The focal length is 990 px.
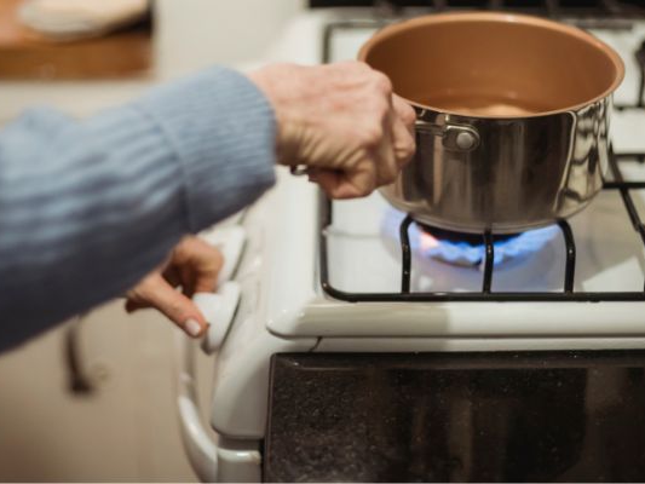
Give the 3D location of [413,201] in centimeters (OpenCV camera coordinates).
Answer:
(7, -3, 72)

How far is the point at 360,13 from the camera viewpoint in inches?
44.2

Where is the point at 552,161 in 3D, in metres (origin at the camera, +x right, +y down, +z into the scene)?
(0.16, -0.05, 0.67)

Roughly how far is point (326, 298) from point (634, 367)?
218mm

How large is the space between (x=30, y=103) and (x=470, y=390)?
882mm

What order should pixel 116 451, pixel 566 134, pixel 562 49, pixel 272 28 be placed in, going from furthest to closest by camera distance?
pixel 116 451 > pixel 272 28 > pixel 562 49 > pixel 566 134

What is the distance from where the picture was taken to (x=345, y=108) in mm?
591

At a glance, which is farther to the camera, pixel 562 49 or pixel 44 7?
pixel 44 7

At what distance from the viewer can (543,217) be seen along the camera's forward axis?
0.71 metres

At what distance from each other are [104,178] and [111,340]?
1.03 meters

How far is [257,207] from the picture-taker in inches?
35.4

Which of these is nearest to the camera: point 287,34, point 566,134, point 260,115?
point 260,115

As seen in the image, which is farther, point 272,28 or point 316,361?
point 272,28

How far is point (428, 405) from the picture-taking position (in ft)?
2.10

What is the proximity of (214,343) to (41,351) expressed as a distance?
799 mm

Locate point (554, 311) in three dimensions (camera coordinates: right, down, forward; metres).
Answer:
(0.16, 0.05, 0.68)

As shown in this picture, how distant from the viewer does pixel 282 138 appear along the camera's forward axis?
560mm

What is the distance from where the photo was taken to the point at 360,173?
0.60 metres

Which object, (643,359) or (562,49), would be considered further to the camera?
(562,49)

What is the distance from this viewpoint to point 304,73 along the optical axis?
0.59 meters

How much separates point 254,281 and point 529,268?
212mm

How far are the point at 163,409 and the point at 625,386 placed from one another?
97 centimetres

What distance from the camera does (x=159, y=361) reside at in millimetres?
1470
